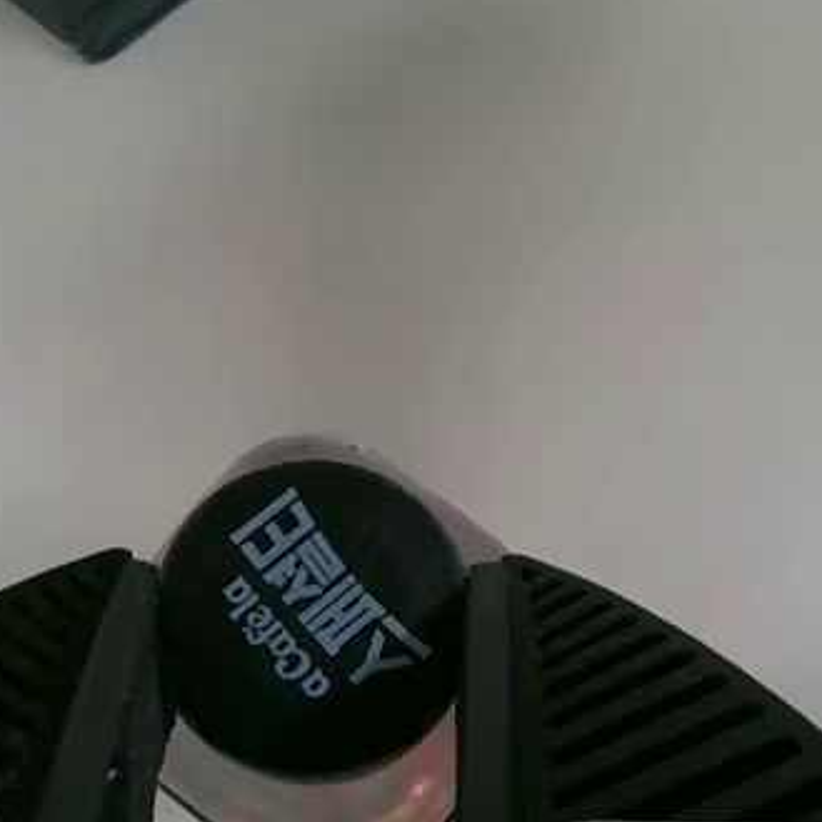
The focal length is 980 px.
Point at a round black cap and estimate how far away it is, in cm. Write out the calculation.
Location: (313, 580)
Opposite edges: (297, 777), (322, 460)
Apparent size = √((322 - 297)² + (777 - 460)²) = 318 px
Actual size ≈ 4.0 cm
Depth = focal length · actual size / apparent size = 980 · 4.0 / 318 = 12.3 cm
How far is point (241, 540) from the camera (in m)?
0.123
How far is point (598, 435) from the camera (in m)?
0.364
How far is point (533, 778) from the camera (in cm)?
8.5
